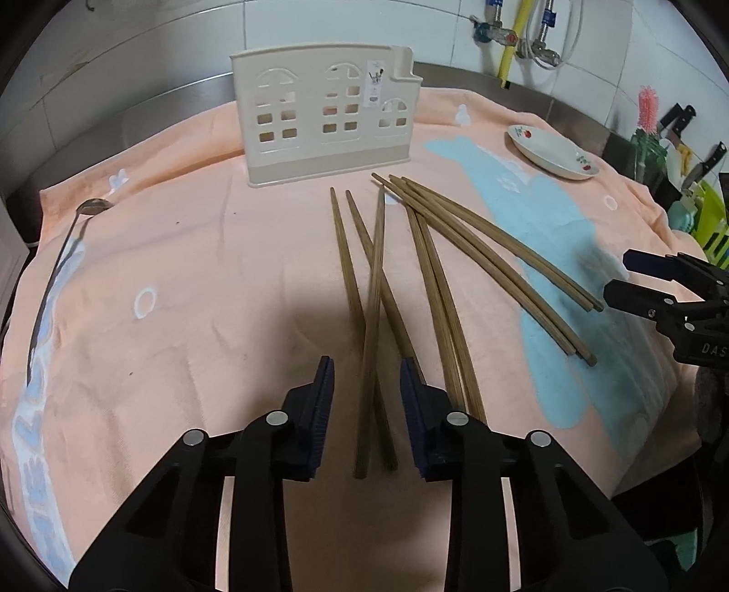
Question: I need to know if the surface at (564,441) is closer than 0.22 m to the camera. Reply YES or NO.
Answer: YES

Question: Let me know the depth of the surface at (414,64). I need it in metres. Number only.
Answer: 0.317

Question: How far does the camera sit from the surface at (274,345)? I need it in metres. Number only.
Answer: 0.155

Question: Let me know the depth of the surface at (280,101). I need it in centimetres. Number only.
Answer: 19.8

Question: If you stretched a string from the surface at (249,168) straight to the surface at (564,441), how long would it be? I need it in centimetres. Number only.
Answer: 34.5

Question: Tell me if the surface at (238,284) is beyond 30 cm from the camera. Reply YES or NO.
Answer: NO

